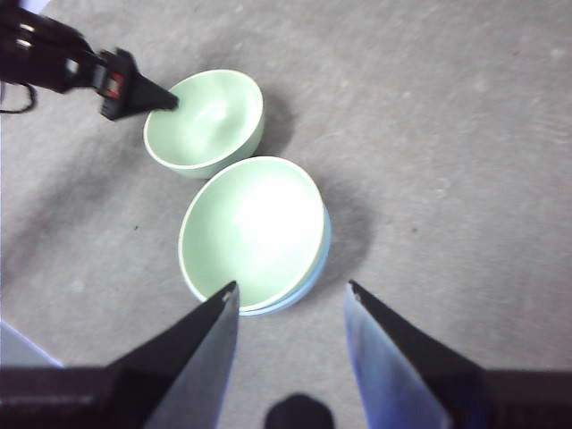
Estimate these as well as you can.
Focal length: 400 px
Q: Please tell me the depth of the green bowl at (252, 227) as seen from the camera.
(A) 9.9 centimetres
(B) 40.2 centimetres
(C) 20.0 centimetres
A: (B)
Q: Which object, point (185, 168) or point (132, 137), has more distance to the camera?
(A) point (132, 137)
(B) point (185, 168)
A: (A)
Q: If you measured straight from the green bowl at (252, 227) to point (392, 82) with a ruler, what would you get?
(A) 23.7 centimetres
(B) 146.3 centimetres
(C) 43.5 centimetres
(D) 79.7 centimetres
A: (A)
Q: How far is point (227, 63) from where the picture was taken?
(A) 81.0 centimetres
(B) 55.7 centimetres
A: (B)
Q: Where along the depth axis is point (171, 324), counting from the camera?
(A) 17.7 centimetres
(B) 11.8 centimetres
(C) 39.2 centimetres
(D) 26.3 centimetres
A: (C)
Q: How far do you reckon point (259, 296) is from point (132, 137)?
(A) 62.5 centimetres
(B) 31.2 centimetres
(C) 15.6 centimetres
A: (B)
